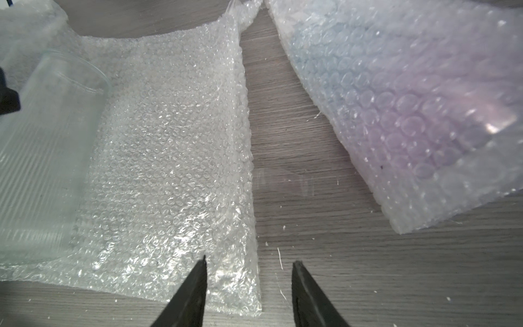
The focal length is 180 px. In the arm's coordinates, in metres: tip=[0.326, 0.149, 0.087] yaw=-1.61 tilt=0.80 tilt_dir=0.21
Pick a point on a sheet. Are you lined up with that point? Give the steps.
Sheet: pixel (170, 155)
Spot straight below the gripper: (274, 251)
Error right in the image ≈ -0.114 m
Error up in the image ≈ 0.091 m
Image right, in the arm's axes = (cos(yaw), sin(yaw)) = (cos(-1.61), sin(-1.61)) = (-0.039, -0.999)
Image up, in the arm's axes = (-sin(yaw), cos(yaw)) = (0.999, -0.039)
Move = error right × image right + error up × image up = -0.114 × (-0.039, -0.999) + 0.091 × (0.999, -0.039) = (0.095, 0.110) m
Goal = tip + move = (0.326, 0.149) + (0.095, 0.110) = (0.421, 0.259) m
Distance to move = √(0.095² + 0.110²) = 0.145 m
Lined up (within 0.02 m)? 0.145 ≥ 0.02, so no
